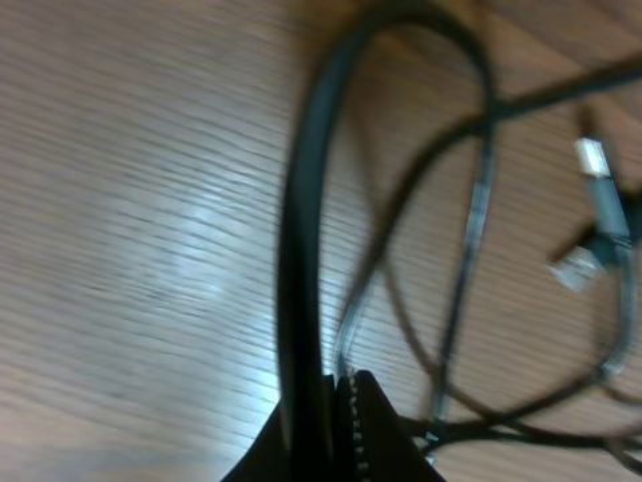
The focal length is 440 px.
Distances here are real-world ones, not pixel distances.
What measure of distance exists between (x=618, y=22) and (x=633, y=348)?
0.125 meters

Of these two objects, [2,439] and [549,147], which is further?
[2,439]

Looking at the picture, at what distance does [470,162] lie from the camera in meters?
0.144

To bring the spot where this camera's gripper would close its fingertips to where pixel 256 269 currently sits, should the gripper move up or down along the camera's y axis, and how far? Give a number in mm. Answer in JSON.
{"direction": "up", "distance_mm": 23}

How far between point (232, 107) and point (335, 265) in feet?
0.210

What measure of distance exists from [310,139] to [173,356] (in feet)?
0.336

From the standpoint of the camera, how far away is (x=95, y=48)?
0.131 m

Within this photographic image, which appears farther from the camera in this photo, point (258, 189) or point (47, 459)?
point (47, 459)

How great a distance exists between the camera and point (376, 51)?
0.429 feet

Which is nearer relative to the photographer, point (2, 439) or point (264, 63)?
point (264, 63)

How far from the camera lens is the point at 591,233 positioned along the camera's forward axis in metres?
0.153

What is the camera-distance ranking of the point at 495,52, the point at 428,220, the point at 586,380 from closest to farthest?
the point at 495,52, the point at 428,220, the point at 586,380

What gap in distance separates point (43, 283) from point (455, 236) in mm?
151

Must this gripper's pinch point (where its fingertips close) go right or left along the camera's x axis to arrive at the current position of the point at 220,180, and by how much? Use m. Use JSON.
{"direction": "left", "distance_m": 0.036}

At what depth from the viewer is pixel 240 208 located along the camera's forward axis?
0.150 m

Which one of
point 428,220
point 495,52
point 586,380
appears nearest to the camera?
point 495,52

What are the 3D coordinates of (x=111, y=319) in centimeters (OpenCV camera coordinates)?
(-8.0, 3.0, 16.8)

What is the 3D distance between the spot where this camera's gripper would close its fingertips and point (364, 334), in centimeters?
7.6

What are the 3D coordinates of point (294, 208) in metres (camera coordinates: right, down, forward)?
(-0.009, -0.011, 0.149)

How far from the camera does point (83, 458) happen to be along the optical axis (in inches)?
7.74

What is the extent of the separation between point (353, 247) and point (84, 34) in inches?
4.19

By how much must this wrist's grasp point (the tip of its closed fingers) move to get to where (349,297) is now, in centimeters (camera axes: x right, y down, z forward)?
(0.9, -1.2, 6.8)

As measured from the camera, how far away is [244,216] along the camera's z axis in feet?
0.497

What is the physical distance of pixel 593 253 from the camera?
153mm

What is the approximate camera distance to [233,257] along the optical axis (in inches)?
6.21

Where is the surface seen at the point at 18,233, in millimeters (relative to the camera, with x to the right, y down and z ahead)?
(-106, -3, 155)

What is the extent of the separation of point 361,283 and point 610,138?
9.7cm
